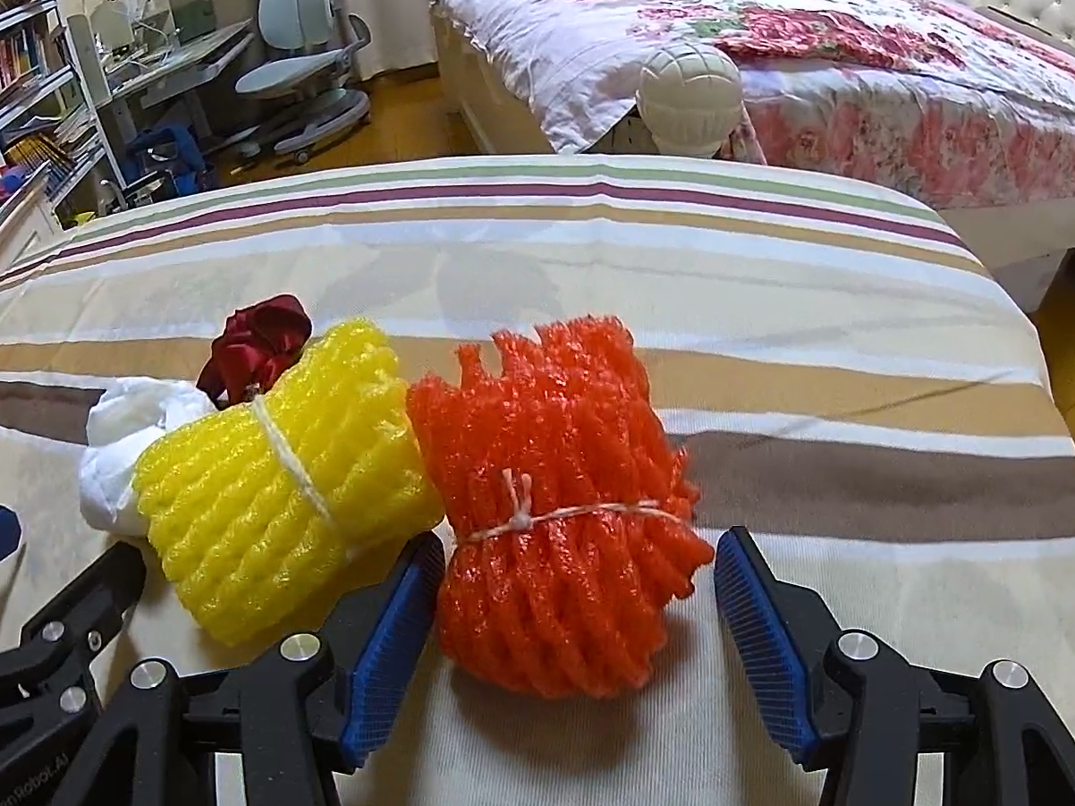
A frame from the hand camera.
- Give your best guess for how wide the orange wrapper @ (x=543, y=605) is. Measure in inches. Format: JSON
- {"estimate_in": 1.8}
